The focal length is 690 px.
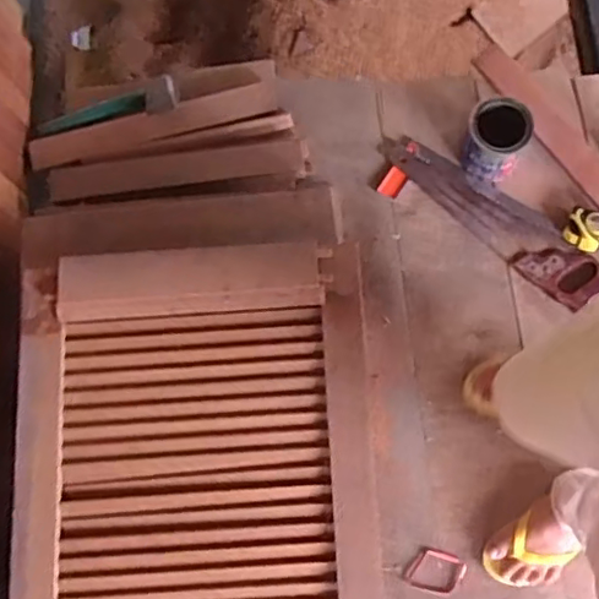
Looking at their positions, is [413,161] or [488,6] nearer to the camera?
[413,161]

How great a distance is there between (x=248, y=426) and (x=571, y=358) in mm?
534

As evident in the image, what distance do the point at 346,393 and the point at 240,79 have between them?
653 mm

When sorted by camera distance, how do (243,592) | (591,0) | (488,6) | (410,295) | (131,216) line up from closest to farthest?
(243,592) → (131,216) → (410,295) → (591,0) → (488,6)

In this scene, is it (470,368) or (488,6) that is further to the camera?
(488,6)

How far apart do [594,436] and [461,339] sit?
0.611 m

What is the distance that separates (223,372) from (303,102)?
1.868 feet

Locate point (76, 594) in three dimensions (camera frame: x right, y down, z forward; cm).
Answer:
(-30.7, 40.7, 98.0)

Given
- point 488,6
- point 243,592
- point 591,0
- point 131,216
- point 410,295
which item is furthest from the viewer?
point 488,6

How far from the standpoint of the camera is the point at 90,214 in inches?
44.05

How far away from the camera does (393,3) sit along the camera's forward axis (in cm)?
220.0

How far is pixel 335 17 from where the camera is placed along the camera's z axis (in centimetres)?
209.0

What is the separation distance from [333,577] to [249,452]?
8.14 inches

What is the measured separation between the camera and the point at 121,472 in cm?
101.4

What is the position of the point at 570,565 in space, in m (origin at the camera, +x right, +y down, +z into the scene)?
(0.439, 0.431, 1.115)

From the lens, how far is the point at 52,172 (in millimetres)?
1296

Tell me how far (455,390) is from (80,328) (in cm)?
62.5

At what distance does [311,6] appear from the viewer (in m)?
2.054

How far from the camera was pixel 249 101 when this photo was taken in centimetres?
130.4

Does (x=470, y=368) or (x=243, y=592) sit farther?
(x=470, y=368)

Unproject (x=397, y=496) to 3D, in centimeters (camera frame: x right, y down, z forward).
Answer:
(16.4, 33.0, 116.0)

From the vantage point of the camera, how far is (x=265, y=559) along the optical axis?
97.5 cm

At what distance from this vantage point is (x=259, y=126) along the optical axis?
1289 millimetres
